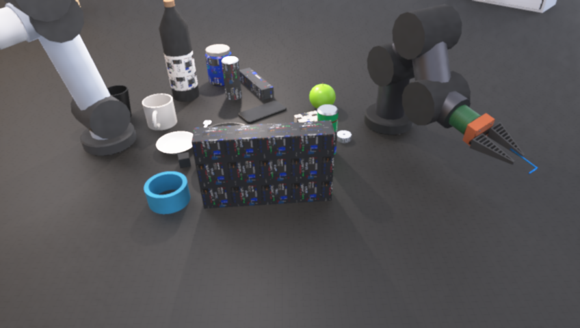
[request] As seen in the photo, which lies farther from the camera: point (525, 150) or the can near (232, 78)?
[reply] I'd go with the can near (232, 78).
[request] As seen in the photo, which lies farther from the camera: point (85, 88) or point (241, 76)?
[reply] I'd go with point (241, 76).
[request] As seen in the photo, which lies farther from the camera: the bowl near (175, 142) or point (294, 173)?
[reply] I'd go with the bowl near (175, 142).
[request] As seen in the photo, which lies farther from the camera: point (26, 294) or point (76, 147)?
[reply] I'd go with point (76, 147).
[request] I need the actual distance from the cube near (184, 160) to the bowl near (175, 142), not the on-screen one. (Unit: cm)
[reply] It's about 12.7 cm.
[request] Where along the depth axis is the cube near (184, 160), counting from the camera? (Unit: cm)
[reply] 104.5 cm.
